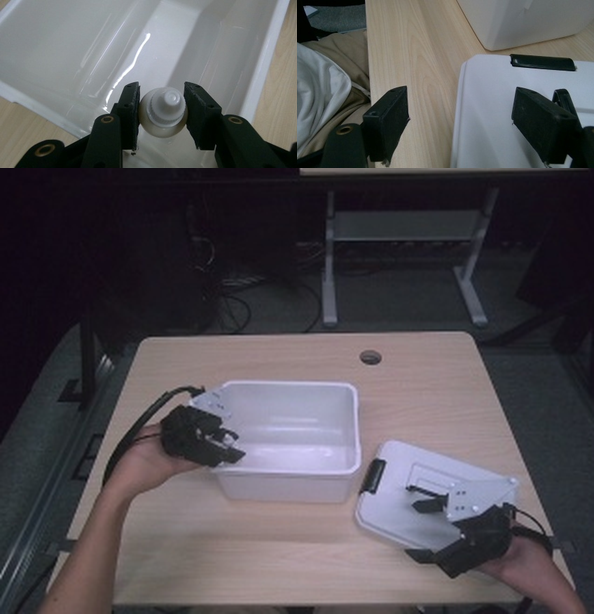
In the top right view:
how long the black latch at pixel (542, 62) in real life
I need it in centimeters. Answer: 6.9
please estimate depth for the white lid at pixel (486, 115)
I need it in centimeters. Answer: 14.0
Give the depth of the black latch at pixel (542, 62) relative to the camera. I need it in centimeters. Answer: 16.8
